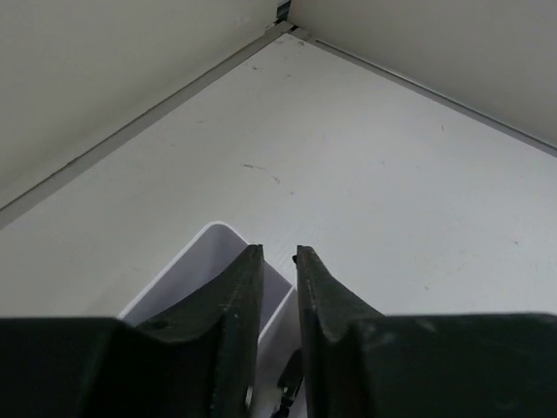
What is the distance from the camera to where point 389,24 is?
0.563 meters

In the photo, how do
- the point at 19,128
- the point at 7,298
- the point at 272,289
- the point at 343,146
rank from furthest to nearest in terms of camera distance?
1. the point at 343,146
2. the point at 19,128
3. the point at 7,298
4. the point at 272,289

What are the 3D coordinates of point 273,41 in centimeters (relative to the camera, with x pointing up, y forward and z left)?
(25.3, 57.3, 0.7)

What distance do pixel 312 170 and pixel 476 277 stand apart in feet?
0.623

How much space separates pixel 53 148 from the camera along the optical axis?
361 millimetres

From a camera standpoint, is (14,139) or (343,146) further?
(343,146)

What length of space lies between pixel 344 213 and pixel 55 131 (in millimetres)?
279

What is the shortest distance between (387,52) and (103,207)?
473 mm

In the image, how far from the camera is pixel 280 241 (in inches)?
13.46

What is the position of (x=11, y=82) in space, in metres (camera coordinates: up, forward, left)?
(0.096, 0.295, 0.203)

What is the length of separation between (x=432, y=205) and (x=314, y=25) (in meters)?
0.394

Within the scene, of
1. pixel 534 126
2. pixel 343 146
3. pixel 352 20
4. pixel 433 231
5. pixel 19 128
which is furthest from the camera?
pixel 352 20

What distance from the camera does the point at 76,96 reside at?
1.156 ft

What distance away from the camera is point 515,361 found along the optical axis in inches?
1.22

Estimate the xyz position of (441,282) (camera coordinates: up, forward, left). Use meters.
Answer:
(-0.066, 0.336, -0.147)

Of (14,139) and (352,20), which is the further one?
(352,20)

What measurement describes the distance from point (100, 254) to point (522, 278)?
37.9 cm

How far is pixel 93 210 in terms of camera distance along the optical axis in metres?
0.339

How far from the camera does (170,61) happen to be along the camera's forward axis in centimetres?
43.5

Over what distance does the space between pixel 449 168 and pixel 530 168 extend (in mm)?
112

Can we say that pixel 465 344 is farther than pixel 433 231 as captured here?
No

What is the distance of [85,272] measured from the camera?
30.3 cm

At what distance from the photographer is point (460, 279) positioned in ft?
1.114
